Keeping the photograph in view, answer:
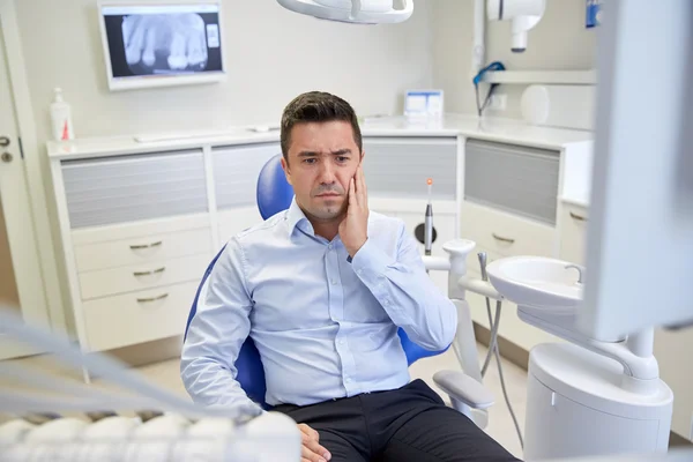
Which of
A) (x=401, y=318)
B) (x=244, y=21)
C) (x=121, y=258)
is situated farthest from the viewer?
(x=244, y=21)

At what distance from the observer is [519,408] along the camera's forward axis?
251 centimetres

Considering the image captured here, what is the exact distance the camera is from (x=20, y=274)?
2994 mm

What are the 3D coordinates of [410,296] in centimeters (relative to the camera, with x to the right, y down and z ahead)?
(15, 15, 138)

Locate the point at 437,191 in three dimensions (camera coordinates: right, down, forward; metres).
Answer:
(0.44, -0.19, 2.89)

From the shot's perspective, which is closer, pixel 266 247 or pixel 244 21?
pixel 266 247

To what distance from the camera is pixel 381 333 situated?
4.93 ft

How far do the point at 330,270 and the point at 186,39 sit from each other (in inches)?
78.8

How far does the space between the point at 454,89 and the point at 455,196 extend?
988 millimetres

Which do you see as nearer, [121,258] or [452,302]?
[452,302]

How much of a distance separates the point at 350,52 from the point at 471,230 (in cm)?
139

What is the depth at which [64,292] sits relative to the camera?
3100mm

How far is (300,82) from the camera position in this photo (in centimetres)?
344

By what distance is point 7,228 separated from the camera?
2914 mm

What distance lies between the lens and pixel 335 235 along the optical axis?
4.96ft

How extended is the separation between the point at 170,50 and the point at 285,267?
6.37ft

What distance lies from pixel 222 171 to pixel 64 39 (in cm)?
102

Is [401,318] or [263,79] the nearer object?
[401,318]

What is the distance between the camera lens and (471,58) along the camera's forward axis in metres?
3.29

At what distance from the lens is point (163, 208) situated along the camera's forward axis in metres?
2.72

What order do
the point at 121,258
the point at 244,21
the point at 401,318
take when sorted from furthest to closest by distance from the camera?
the point at 244,21 → the point at 121,258 → the point at 401,318

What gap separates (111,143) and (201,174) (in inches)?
17.8

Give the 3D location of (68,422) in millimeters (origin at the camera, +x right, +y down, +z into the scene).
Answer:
(-219, 150, 466)
